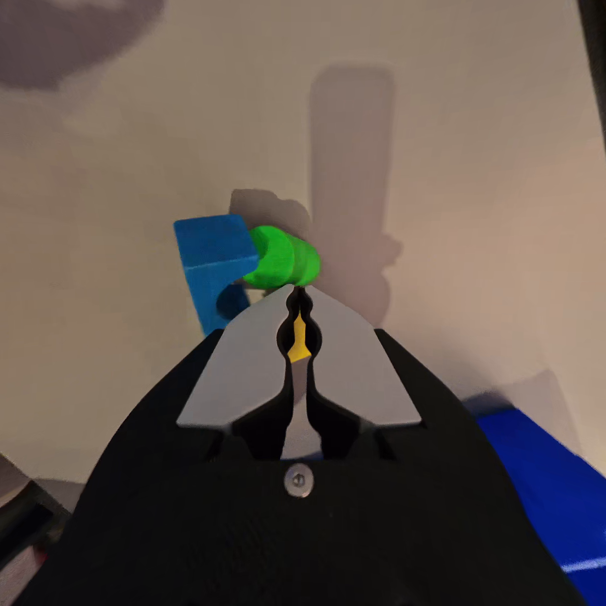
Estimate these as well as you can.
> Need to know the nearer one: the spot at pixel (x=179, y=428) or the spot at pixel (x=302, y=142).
The spot at pixel (x=179, y=428)
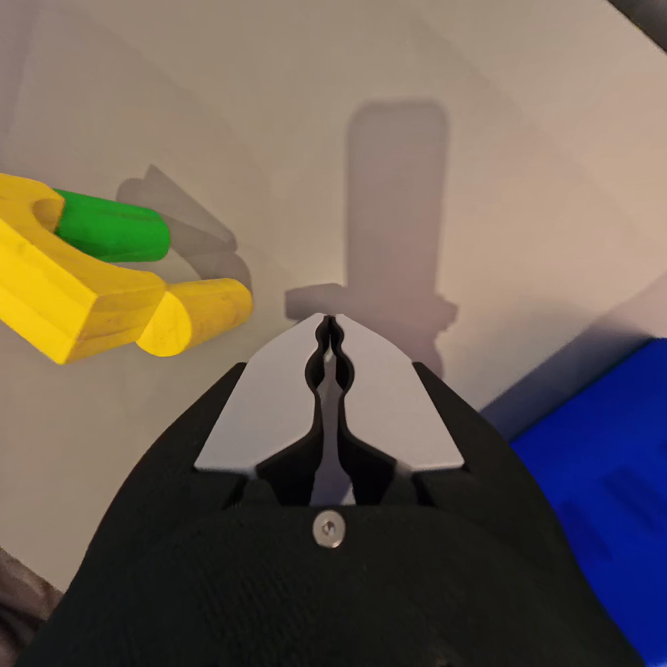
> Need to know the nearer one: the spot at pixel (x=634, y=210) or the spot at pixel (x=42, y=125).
The spot at pixel (x=634, y=210)
